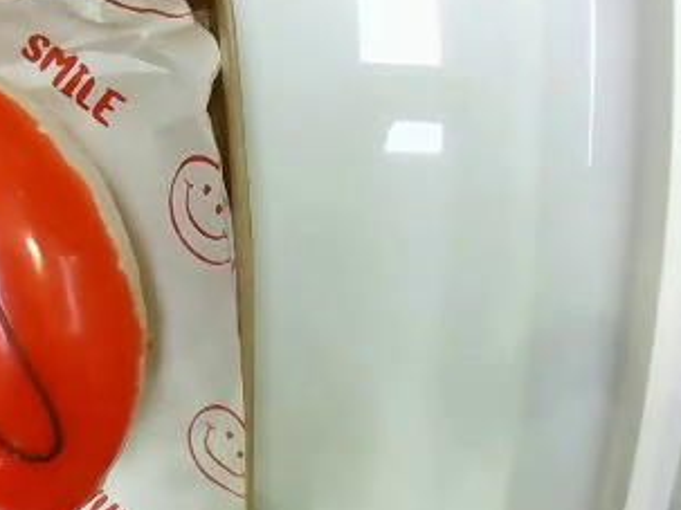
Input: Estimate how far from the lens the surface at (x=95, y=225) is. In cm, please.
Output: Depth: 11 centimeters.
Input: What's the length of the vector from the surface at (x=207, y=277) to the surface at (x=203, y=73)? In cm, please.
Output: The distance is about 3 centimeters.
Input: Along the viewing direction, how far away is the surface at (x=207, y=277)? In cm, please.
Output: Close to 13 centimeters.
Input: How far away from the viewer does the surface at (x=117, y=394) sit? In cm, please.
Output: The depth is 12 centimeters.
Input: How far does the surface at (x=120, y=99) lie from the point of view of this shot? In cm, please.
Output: Approximately 12 centimeters.
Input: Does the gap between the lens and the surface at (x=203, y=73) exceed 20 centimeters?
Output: No
